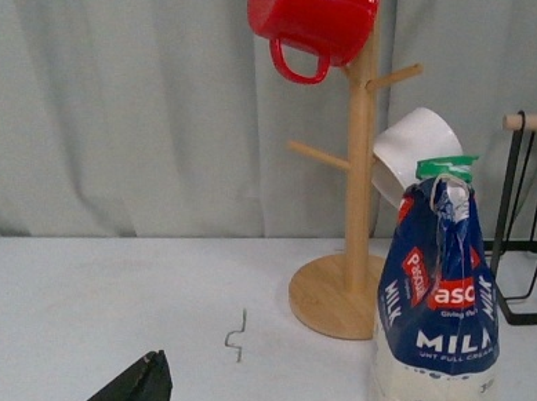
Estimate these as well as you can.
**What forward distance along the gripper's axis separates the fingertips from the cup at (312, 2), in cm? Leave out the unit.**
31

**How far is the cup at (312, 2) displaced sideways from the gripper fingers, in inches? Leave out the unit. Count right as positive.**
-1

